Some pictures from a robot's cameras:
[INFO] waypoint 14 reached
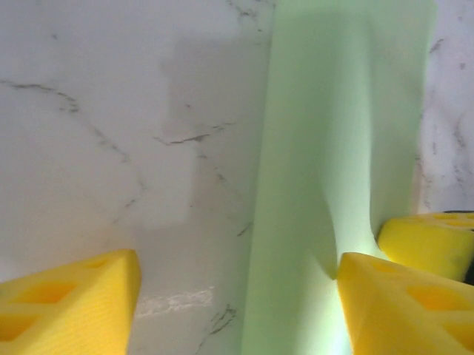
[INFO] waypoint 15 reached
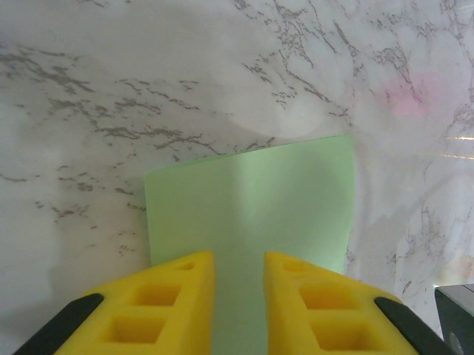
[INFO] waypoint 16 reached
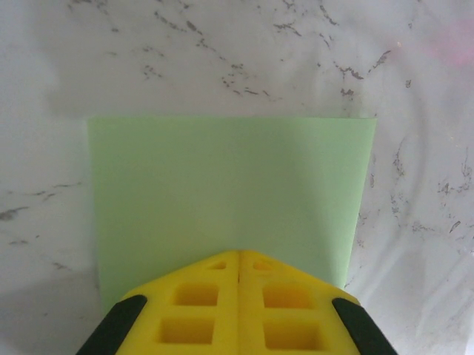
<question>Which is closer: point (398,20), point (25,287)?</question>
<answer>point (25,287)</answer>
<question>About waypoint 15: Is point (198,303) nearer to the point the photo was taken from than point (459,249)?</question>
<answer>Yes</answer>
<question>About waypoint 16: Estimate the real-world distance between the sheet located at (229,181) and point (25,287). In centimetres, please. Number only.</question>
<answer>5.2</answer>
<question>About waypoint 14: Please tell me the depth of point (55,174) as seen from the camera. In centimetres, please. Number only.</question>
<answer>8.1</answer>
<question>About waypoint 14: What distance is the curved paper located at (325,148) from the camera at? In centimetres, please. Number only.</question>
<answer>11.7</answer>
